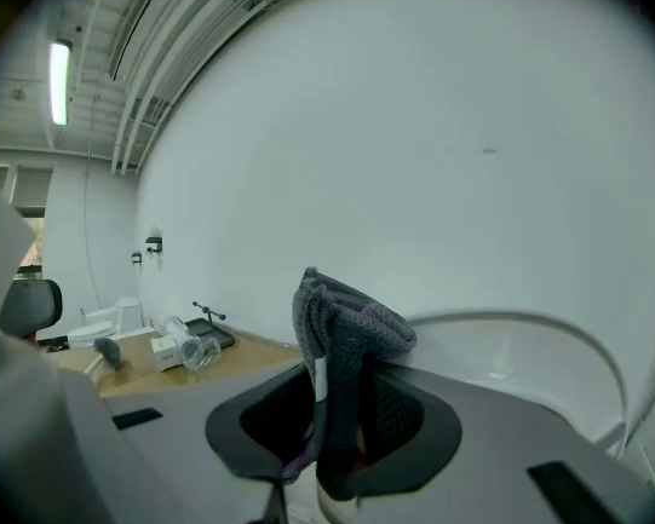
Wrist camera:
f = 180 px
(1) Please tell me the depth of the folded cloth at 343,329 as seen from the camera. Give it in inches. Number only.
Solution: 3.3
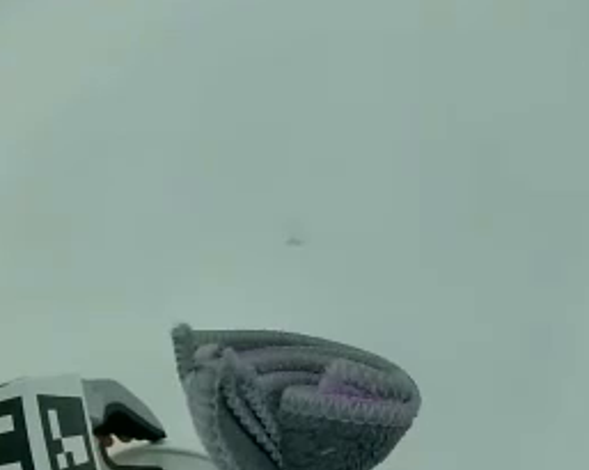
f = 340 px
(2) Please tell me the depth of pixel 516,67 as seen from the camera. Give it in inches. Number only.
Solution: 20.3
